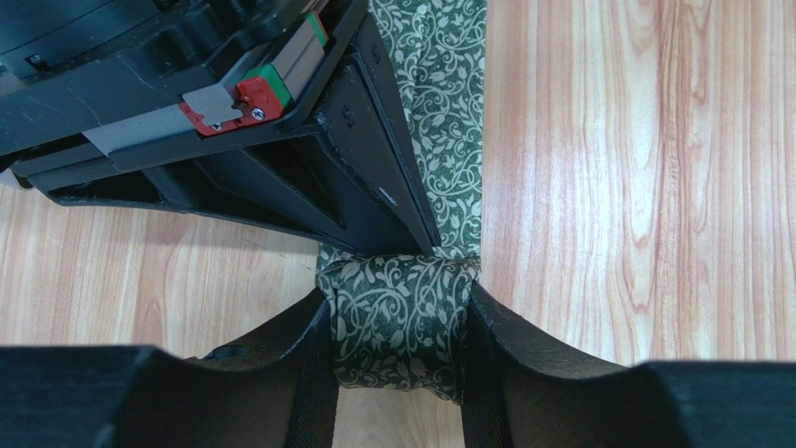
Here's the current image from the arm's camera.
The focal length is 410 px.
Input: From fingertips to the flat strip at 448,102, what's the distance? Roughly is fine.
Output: About 7 centimeters.
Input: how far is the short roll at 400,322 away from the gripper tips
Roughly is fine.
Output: About 4 centimeters.
